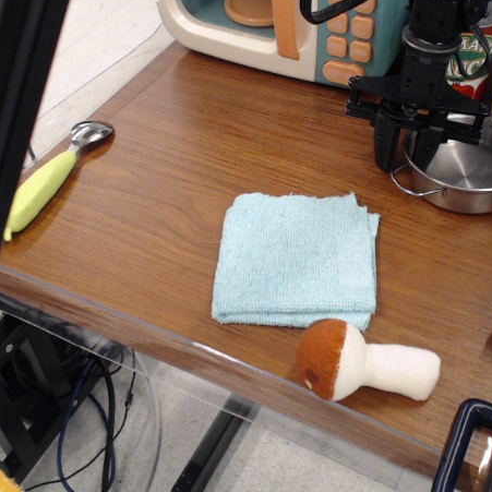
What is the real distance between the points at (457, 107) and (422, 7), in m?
0.08
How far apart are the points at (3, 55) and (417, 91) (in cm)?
34.6
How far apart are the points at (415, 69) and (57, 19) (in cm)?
32.4
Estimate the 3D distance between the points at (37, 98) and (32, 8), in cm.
2.3
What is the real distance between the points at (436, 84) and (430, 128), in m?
0.04
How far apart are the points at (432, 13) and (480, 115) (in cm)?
8.4
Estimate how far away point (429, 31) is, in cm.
43.5
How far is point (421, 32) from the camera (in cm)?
43.9
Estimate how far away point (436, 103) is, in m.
0.47
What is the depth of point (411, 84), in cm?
46.3
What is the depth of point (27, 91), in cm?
17.0
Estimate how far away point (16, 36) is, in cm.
16.2
